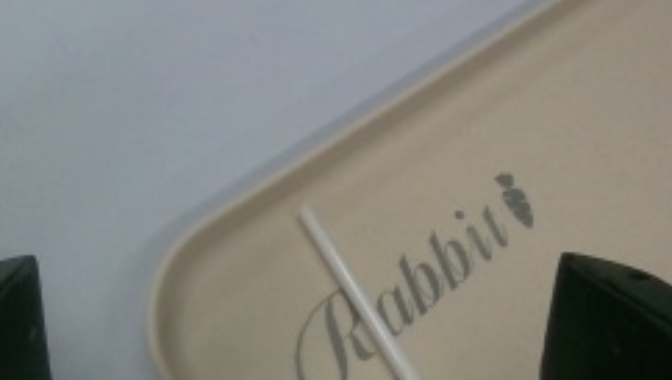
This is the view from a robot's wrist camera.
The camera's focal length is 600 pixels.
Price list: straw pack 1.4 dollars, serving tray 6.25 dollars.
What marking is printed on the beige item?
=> It has the word "Rabbit" in grey decorative script, with a small carrot drawing at the end of the word.
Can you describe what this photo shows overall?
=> A beige tray with a rounded corner and a raised rim sits on a plain pale surface, with a thin white stick lying across its printed lettering. Two dark gripper fingers show at the lower left and lower right edges. The picture is slightly blurry.
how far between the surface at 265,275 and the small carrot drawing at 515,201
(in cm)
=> Estimated: 8.8 cm.
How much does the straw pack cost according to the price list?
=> The straw pack costs 1.4 dollars.
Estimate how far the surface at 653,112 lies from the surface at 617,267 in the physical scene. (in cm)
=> Somewhere around 17.2 cm.
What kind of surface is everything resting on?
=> It is a plain, pale bluish-grey surface.
